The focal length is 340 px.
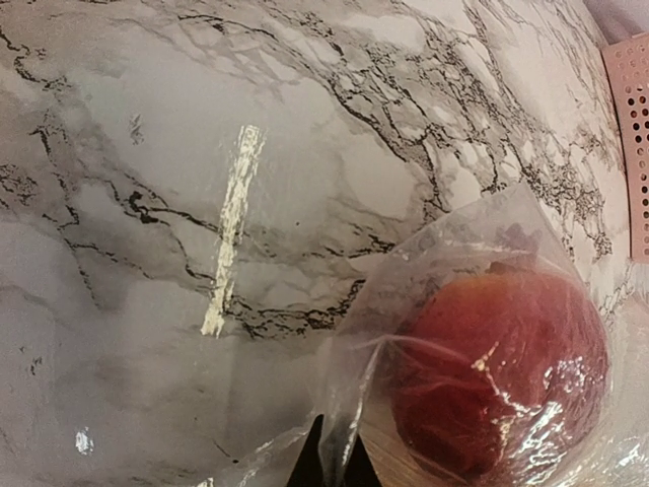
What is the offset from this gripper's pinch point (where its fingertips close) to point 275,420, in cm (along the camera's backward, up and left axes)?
(-0.3, 0.1, 1.8)

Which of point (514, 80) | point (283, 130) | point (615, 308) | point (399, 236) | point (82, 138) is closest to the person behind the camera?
point (82, 138)

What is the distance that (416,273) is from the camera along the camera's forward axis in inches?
4.65

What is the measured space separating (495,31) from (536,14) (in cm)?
9.2

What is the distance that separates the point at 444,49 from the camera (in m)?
0.129

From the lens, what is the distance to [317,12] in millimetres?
98

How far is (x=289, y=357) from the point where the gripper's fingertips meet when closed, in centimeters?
2.6

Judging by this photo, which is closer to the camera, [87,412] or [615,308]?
[87,412]

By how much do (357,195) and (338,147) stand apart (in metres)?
0.016

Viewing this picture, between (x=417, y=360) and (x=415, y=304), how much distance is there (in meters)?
0.020

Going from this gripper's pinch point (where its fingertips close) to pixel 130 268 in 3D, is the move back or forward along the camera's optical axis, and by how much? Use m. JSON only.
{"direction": "back", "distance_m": 0.017}

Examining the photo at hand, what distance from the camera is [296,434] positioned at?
0.099 m

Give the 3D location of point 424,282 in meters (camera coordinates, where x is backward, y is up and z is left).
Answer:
(-0.117, -0.011, -0.033)

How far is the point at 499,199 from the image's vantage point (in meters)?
0.148

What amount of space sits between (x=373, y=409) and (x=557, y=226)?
0.166 meters

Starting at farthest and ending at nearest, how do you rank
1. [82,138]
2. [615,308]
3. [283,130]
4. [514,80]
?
[615,308] → [514,80] → [283,130] → [82,138]

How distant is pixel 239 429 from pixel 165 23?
0.395ft

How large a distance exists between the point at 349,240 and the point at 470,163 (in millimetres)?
70

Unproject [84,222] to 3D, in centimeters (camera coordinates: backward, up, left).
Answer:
(-6.9, 0.7, 6.1)

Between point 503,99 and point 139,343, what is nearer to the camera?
point 139,343

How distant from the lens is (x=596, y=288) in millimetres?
233

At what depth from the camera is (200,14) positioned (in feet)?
0.262

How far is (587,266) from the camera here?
0.711ft

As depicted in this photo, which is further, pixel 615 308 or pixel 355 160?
pixel 615 308

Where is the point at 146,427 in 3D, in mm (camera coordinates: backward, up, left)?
(-76, -49, 51)

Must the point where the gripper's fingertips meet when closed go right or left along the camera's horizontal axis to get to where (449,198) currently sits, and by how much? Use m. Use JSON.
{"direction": "right", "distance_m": 0.046}

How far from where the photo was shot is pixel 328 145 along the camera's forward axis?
0.102 meters
